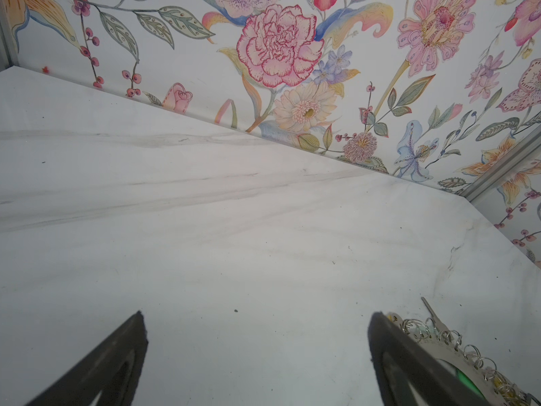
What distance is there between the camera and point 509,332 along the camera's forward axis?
14.48 inches

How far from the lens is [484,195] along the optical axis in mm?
765

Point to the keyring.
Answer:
(446, 351)

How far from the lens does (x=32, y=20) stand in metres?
0.335

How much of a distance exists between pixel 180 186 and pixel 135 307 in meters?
0.152

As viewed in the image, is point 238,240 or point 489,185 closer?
point 238,240

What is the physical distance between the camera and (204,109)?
473mm

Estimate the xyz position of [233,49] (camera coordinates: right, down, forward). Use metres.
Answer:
(-0.069, -0.265, 0.411)

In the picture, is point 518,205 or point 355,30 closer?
point 355,30

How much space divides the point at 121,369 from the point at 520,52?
0.807 metres

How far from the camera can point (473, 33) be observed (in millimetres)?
467

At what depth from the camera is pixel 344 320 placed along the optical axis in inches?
10.47

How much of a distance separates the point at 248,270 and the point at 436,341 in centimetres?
25.1

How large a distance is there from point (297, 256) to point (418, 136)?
1.705 ft

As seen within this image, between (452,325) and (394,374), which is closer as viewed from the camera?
(394,374)

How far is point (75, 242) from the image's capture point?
0.665 feet

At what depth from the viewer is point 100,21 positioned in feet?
1.152

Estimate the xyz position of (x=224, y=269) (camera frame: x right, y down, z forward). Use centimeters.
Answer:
(-5.0, 6.7, 24.6)
